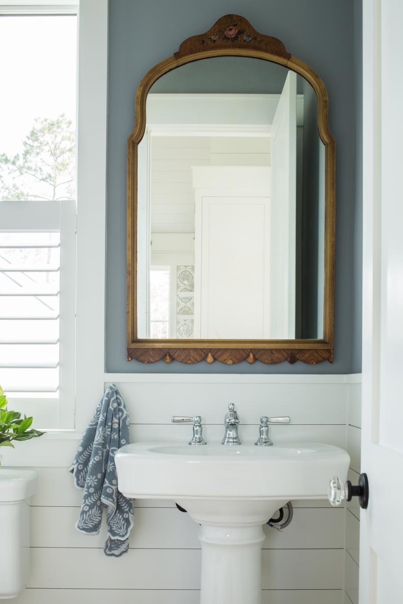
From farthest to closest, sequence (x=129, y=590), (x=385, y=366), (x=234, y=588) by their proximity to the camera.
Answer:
(x=129, y=590)
(x=234, y=588)
(x=385, y=366)

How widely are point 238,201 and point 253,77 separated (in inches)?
17.4

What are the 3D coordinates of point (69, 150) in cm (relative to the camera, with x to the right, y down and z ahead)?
(-49, -57, 216)

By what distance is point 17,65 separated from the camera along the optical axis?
2.20 m

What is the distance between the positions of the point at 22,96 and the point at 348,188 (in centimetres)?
127

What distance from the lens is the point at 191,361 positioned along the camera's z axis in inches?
77.8

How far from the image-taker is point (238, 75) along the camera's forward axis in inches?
79.7

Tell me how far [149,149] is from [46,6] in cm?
72

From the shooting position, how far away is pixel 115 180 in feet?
6.68

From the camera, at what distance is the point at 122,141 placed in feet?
6.70

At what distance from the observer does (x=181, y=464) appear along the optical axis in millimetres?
1510

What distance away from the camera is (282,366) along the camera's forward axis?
78.3 inches

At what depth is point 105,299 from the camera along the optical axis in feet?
6.63

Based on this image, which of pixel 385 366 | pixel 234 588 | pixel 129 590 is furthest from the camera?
pixel 129 590

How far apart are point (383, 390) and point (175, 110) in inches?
56.8

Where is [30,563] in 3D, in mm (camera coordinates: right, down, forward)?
(-581, 887, 1960)

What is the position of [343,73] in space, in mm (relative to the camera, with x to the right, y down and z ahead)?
(501, -806, 2035)

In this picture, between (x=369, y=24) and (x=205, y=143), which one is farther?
(x=205, y=143)

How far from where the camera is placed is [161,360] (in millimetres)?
1991

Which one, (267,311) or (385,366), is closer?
(385,366)

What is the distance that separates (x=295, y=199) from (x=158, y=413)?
2.89 ft

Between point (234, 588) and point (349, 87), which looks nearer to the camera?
point (234, 588)

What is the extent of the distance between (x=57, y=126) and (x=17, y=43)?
0.37 metres
